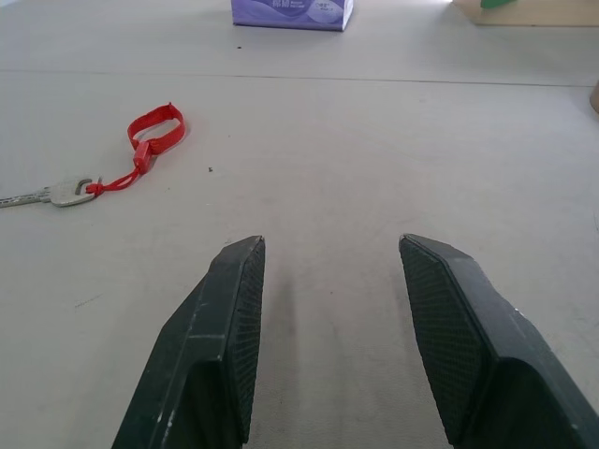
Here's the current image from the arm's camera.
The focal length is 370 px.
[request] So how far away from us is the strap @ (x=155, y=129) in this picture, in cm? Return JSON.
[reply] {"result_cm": 21.4}
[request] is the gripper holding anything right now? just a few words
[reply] no, it's empty
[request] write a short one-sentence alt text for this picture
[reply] an open black gripper over a pale tabletop with a few items scattered around its edges.
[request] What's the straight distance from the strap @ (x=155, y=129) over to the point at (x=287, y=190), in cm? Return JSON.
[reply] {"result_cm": 10.0}
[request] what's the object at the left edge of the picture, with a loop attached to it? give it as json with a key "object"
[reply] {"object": "key"}
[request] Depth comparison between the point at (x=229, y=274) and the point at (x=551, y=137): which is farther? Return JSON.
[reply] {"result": "point at (x=551, y=137)"}
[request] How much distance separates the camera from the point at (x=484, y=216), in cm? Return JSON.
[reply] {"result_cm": 15.1}
